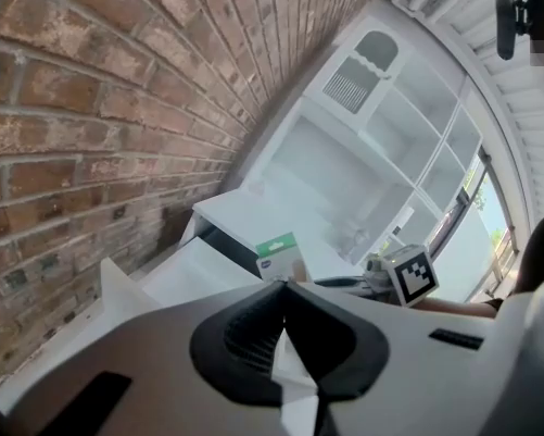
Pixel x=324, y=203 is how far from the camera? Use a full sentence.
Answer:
The distance from the camera to pixel x=324, y=203 is 980 mm.
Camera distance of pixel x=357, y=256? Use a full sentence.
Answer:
Relative to the camera, pixel x=357, y=256 sits at a depth of 779 mm.
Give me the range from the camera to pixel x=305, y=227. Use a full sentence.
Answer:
In camera coordinates, pixel x=305, y=227 has a depth of 868 mm.
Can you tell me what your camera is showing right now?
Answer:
A tilted wide-angle view past dark gripper fingers shows a white shelving unit beside a brick wall, with a small white and green packet and another gripper-like device bearing a black-and-white square marker in front of it.
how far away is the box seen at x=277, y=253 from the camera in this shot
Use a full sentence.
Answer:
Looking through the camera, the box seen at x=277, y=253 is about 255 mm away.
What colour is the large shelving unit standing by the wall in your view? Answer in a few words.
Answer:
White.
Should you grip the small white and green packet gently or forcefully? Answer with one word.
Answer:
Gently.
